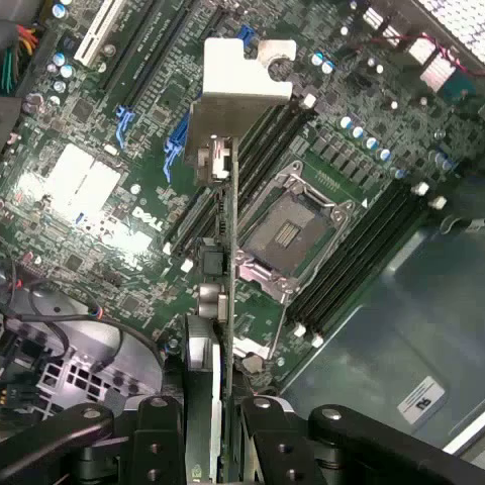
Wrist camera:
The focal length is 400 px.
> How much jaw opening does the CPU socket require, in inches?
3.1 in
> What's the depth to the green motherboard, in inches?
13.2 in
